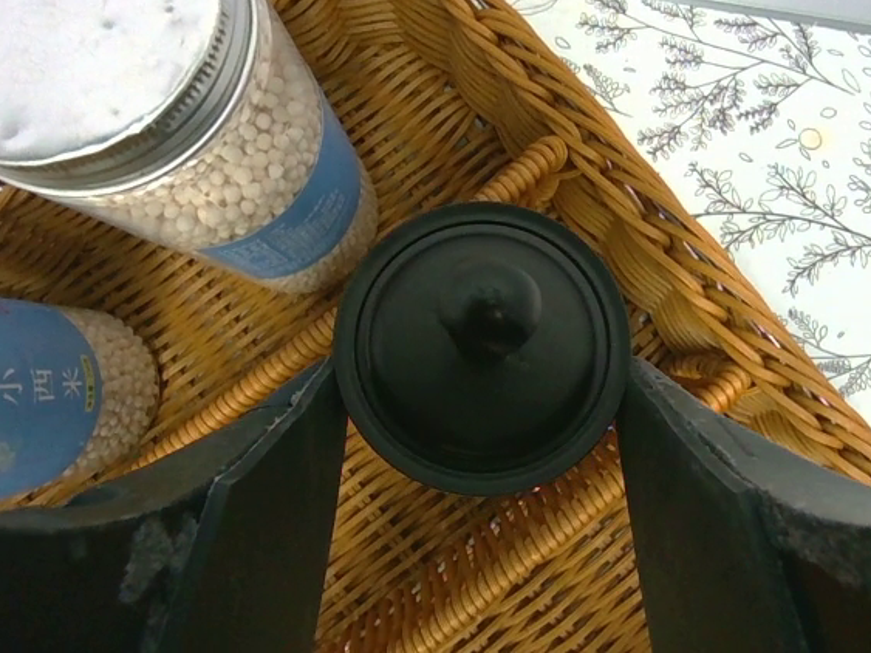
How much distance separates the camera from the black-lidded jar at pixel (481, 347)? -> Approximately 12 cm.
